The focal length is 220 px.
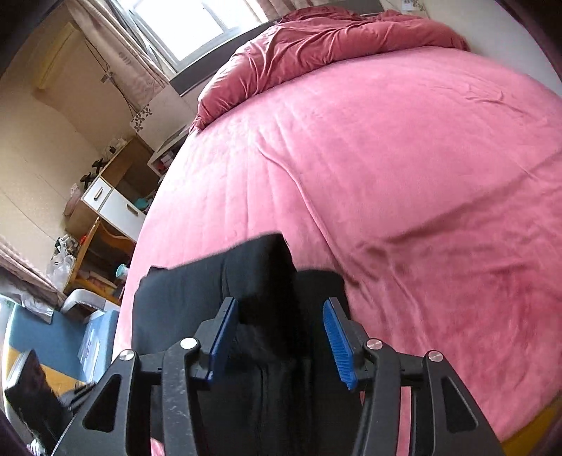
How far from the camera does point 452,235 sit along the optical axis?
0.580 ft

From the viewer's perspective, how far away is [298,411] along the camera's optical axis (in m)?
0.112

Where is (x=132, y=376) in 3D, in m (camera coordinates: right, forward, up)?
(-0.050, 0.049, -0.045)

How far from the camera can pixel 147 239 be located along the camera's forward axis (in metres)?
0.524

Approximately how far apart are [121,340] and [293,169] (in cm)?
52.3

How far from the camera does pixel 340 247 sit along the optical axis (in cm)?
23.7

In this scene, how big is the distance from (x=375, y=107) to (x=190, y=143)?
83.5 centimetres

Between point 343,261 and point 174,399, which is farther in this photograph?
point 343,261

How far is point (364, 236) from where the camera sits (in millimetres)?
229

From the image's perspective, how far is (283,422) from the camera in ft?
0.350

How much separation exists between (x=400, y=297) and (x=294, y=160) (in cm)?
29.5

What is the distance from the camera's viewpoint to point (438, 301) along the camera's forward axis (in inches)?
6.18

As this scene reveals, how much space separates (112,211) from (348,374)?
173.8 centimetres

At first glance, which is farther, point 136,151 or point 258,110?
point 136,151

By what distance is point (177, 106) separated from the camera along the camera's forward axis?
4.566ft

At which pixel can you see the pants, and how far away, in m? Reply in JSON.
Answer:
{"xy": [253, 281], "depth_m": 0.120}

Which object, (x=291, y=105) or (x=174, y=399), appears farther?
(x=291, y=105)

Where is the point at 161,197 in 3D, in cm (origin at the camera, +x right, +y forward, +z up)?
(-40.6, 64.5, 15.6)
